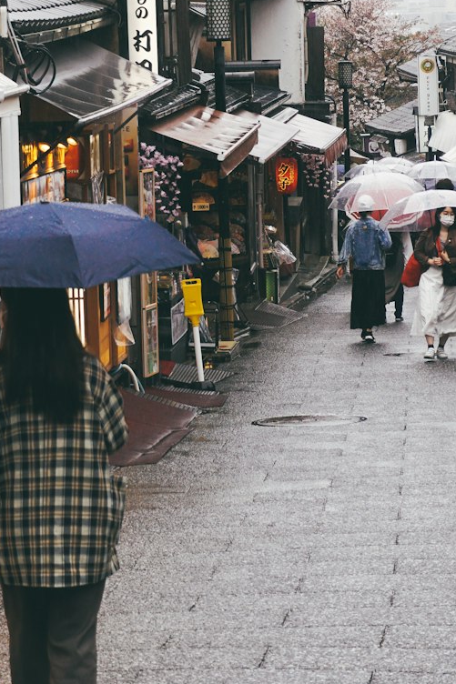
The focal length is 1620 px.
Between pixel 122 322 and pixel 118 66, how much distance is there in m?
2.90

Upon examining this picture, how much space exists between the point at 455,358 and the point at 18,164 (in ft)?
33.1

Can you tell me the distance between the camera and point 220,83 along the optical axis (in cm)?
2407

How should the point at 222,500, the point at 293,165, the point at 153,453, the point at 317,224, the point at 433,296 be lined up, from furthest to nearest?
1. the point at 317,224
2. the point at 293,165
3. the point at 433,296
4. the point at 153,453
5. the point at 222,500

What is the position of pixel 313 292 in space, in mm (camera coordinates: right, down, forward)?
(1907, -1106, 36109)

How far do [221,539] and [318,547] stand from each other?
71 centimetres

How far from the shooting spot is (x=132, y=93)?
1635 cm

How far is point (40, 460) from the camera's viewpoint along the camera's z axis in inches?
241

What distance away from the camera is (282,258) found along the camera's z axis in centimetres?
3270

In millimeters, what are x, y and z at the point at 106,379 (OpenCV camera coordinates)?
(-476, 146, 6365)

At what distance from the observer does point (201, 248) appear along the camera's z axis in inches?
1026

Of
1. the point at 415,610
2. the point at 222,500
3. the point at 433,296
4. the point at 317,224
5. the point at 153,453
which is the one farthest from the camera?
the point at 317,224

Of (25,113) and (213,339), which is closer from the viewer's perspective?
(25,113)

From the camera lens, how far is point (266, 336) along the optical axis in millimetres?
26089

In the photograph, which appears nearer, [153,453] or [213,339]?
[153,453]

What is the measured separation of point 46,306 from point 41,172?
9365 millimetres

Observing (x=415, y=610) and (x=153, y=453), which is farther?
(x=153, y=453)

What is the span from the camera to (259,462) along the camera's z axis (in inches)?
564

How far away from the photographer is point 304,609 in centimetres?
894

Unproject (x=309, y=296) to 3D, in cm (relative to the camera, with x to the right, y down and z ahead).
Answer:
(175, -97, 3503)

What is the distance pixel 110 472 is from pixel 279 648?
227 cm

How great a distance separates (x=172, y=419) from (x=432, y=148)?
3813 cm

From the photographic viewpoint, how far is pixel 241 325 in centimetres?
2659
